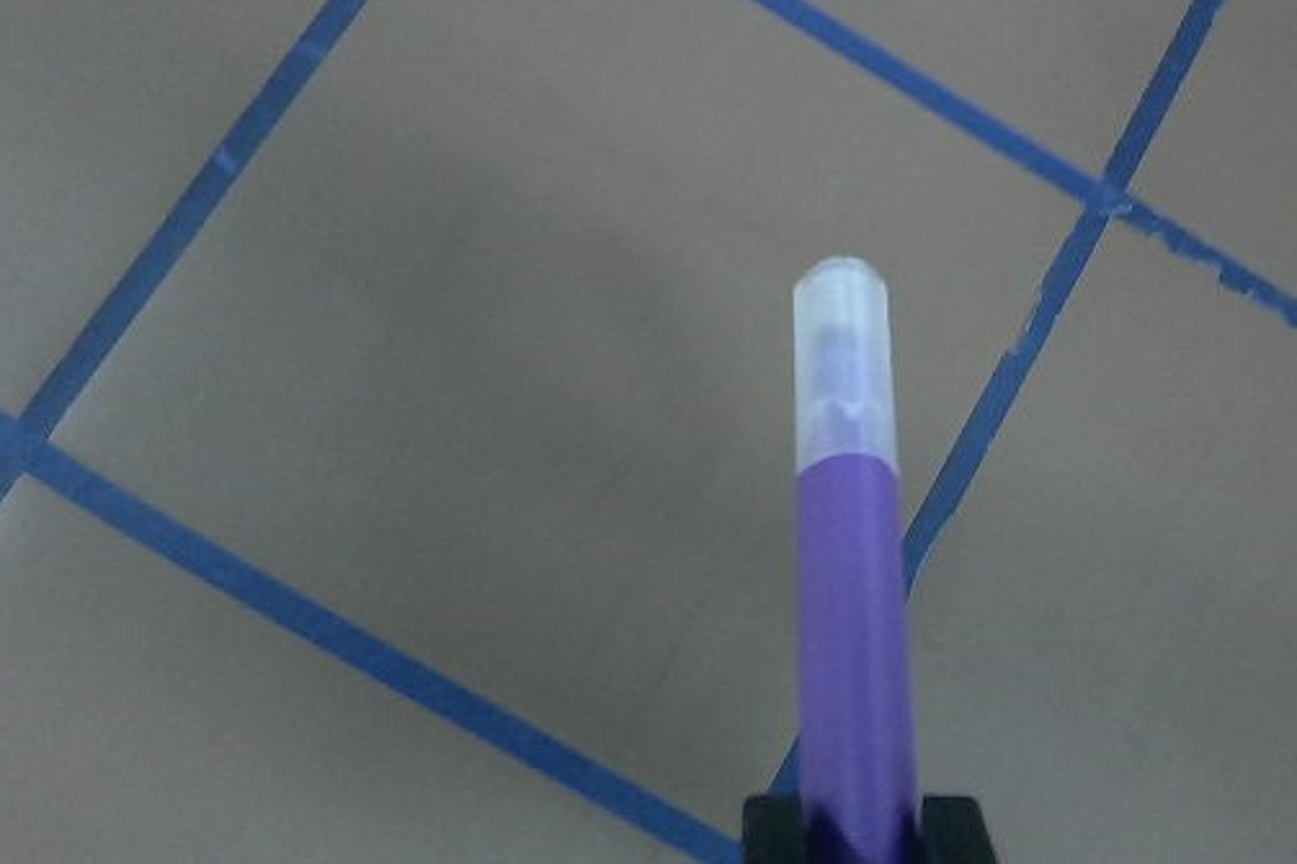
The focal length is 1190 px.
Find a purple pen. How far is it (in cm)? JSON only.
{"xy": [854, 646], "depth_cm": 16.4}
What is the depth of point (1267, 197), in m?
0.410
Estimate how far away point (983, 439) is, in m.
0.382
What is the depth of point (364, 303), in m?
0.360
